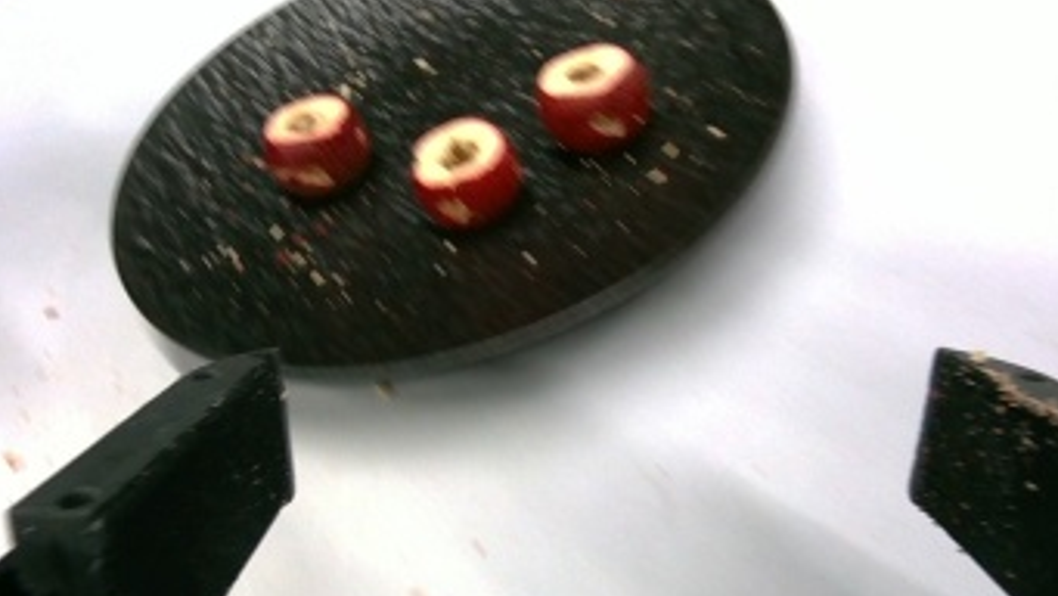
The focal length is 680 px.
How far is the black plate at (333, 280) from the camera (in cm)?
18.8
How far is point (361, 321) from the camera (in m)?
0.163
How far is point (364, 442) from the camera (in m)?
0.163
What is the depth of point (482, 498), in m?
0.148
